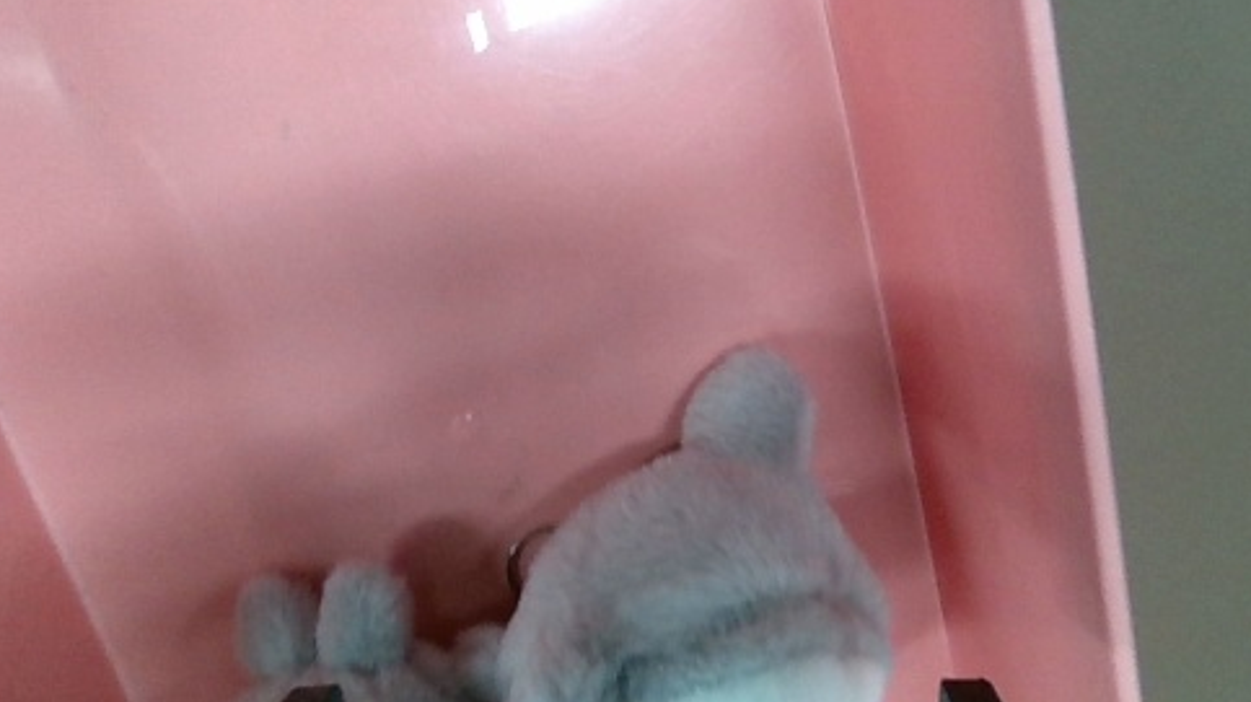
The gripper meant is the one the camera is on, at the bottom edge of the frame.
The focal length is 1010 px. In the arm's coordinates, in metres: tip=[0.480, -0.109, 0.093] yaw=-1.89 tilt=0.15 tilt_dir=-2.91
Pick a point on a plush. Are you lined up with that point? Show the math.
Plush: pixel (682, 643)
Going straight down, the gripper lands at: (638, 583)
Error right in the image ≈ 0.008 m
Error up in the image ≈ -0.009 m
Image right, in the arm's axes = (cos(yaw), sin(yaw)) = (cos(-1.89), sin(-1.89)) = (-0.314, -0.949)
Image up, in the arm's axes = (-sin(yaw), cos(yaw)) = (0.949, -0.314)
Move = error right × image right + error up × image up = 0.008 × (-0.314, -0.949) + (-0.009) × (0.949, -0.314) = (-0.011, -0.005) m
Goal = tip + move = (0.480, -0.109) + (-0.011, -0.005) = (0.469, -0.114) m
Length of the move = √((-0.011)² + (-0.005)²) = 0.012 m
Lined up (within 0.02 m)? 0.012 < 0.02, so yes
